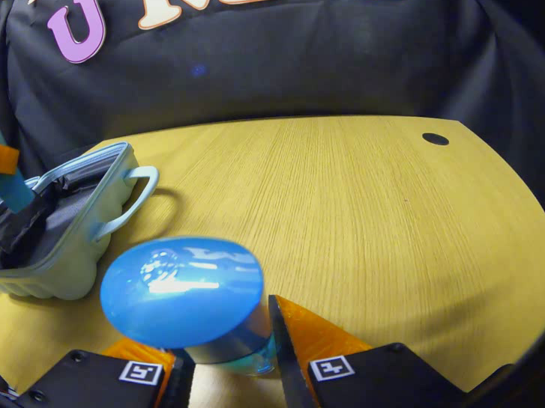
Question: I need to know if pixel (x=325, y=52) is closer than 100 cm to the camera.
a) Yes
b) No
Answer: a

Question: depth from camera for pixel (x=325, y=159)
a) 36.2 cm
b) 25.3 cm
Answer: a

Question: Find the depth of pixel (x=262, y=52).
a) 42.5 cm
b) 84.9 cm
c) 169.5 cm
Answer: a

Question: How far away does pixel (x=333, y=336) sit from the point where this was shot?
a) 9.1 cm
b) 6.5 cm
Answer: a

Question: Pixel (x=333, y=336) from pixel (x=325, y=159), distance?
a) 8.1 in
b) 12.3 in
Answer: b

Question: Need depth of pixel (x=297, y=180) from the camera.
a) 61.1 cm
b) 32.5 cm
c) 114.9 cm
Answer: b

